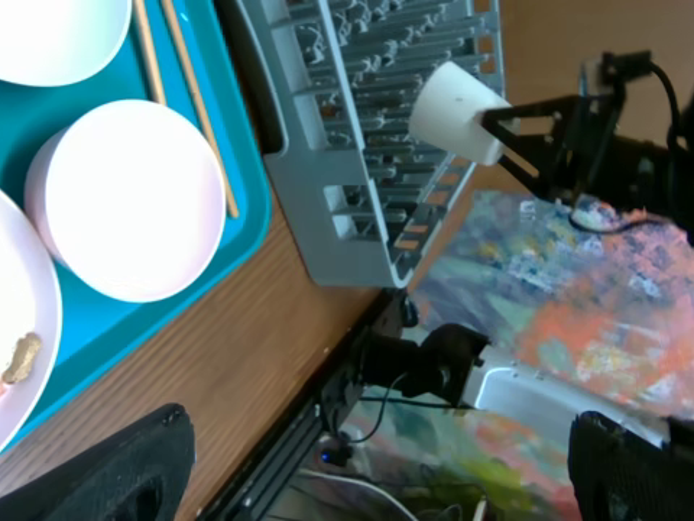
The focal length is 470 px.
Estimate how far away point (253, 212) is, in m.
0.420
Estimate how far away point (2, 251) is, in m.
0.249
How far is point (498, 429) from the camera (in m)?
1.344
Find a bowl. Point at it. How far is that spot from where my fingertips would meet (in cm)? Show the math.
Where the fingertips would meet: at (378, 428), depth ≈ 9.5 cm
Bowl: at (126, 207), depth ≈ 30.9 cm
Forward = object depth - fingertip depth = 30.9 - 9.5 = 21.4 cm
Right of the fingertips ≈ -16.9 cm
Down from the fingertips ≈ -7.0 cm
Distance = √(forward² + right² + down²) = √(21.4² + (-16.9)² + (-7.0)²) = 28.2 cm
